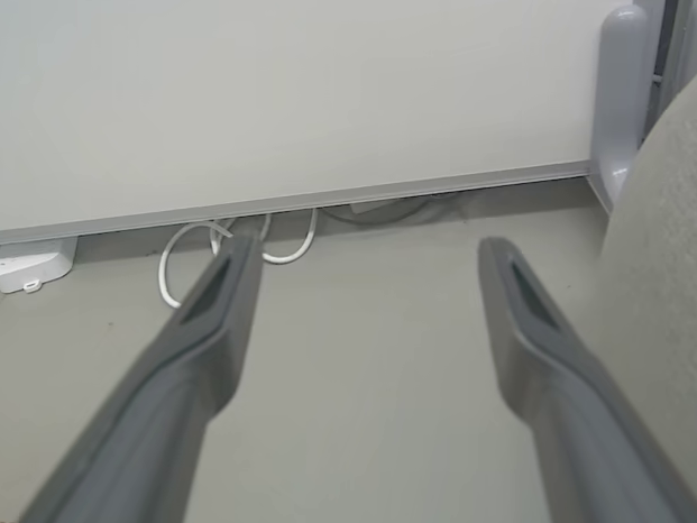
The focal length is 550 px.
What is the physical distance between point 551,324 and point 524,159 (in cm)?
53.3

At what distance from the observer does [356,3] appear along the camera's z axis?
0.474m

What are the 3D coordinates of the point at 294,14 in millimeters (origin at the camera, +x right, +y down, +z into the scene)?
(-49, -224, 482)

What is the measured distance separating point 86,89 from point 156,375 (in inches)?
21.86

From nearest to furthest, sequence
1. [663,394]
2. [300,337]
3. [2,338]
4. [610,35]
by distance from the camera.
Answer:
1. [663,394]
2. [610,35]
3. [300,337]
4. [2,338]

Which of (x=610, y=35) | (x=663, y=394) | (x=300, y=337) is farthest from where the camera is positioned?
(x=300, y=337)

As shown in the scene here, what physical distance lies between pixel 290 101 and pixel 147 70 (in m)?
0.140

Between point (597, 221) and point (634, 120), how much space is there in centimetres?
12.7

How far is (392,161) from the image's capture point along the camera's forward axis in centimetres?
58.7

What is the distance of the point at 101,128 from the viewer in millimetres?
575

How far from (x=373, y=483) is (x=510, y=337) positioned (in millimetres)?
407

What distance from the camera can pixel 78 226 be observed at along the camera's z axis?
672 mm

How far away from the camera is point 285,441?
19.61 inches

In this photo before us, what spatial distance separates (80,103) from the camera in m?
0.555

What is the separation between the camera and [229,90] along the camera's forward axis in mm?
538

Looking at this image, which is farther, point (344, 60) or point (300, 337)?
point (300, 337)

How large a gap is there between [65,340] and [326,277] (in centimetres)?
30.2

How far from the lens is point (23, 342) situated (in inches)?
25.49

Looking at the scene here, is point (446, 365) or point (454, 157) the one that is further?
point (454, 157)

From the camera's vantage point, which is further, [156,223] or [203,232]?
[203,232]

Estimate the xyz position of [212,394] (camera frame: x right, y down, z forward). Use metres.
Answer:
(-0.021, 0.020, 0.086)

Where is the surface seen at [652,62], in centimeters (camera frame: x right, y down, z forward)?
(29.5, -19.3, 50.2)

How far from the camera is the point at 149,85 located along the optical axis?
539mm
